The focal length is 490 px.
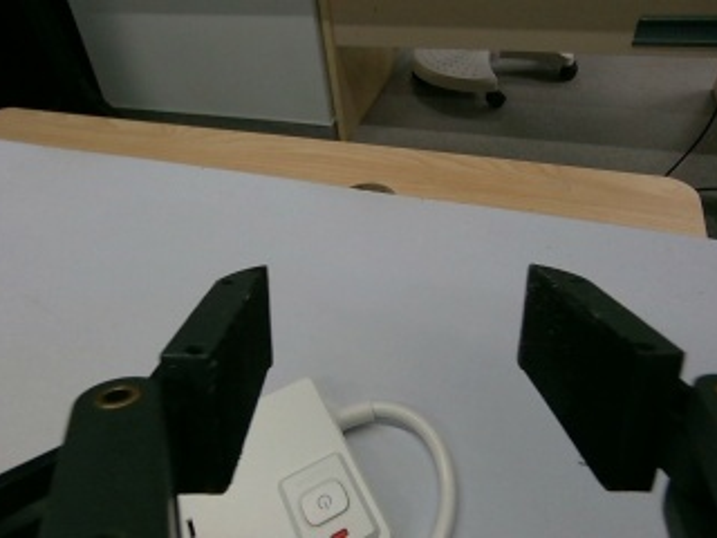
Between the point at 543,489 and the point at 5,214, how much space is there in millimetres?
451

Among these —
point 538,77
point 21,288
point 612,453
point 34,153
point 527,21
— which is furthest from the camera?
point 538,77

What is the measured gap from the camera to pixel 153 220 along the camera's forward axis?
38.0cm

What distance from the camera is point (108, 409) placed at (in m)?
0.064

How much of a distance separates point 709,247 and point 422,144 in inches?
51.80

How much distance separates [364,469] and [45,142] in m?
0.524

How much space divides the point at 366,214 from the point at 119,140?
0.325 meters

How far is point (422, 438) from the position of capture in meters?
0.234

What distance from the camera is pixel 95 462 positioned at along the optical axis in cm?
5.5

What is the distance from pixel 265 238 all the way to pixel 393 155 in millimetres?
163

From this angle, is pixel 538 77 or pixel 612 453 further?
pixel 538 77

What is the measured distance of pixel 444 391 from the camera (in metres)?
0.251

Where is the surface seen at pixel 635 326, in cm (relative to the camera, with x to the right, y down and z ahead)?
(4.3, 0.9, 7.6)

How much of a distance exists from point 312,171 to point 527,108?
1441 mm

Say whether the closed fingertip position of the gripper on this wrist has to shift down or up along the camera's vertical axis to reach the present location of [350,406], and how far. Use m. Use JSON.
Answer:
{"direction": "down", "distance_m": 0.059}

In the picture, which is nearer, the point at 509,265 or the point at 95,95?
the point at 509,265

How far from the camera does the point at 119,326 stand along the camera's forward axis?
0.304m

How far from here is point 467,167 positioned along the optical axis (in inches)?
16.80

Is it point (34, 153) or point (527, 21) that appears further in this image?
point (527, 21)

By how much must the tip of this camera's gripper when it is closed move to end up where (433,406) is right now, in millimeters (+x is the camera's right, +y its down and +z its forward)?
(30, 61, 133)

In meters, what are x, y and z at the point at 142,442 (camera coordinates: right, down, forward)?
(-0.026, 0.021, 0.058)

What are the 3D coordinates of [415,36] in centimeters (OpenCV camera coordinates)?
(15.4, -62.5, 130.8)

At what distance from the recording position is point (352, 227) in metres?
0.349

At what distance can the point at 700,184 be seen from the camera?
132.8cm

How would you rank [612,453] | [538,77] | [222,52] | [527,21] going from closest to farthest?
[612,453] < [527,21] < [222,52] < [538,77]

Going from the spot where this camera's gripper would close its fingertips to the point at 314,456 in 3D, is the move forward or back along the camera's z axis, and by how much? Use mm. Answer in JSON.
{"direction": "forward", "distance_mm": 95}

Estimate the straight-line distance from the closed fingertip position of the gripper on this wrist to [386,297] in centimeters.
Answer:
18.8
